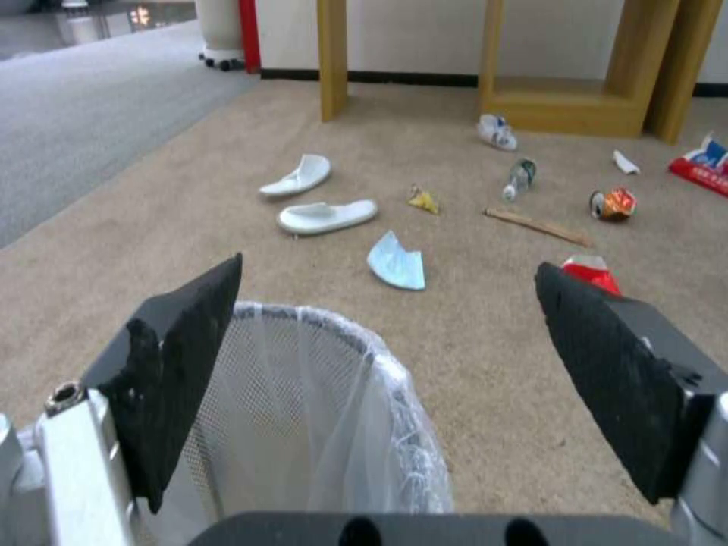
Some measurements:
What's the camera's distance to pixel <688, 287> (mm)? 737 mm
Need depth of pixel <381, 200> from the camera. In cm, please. 102.8 cm
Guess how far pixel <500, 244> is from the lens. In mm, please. 860 mm
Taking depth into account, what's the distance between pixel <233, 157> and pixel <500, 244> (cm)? 90.9 cm
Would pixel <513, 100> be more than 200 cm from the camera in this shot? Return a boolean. false
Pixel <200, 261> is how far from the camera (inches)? 32.8 in
